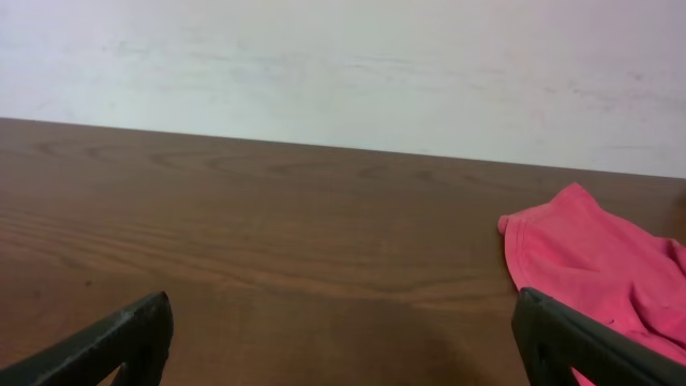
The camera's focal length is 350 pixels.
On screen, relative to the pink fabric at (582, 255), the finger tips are lower.
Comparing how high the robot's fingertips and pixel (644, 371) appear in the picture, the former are higher.
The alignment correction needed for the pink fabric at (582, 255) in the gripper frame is 248 mm to the right and 136 mm down.
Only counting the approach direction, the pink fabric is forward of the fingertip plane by 226 mm.
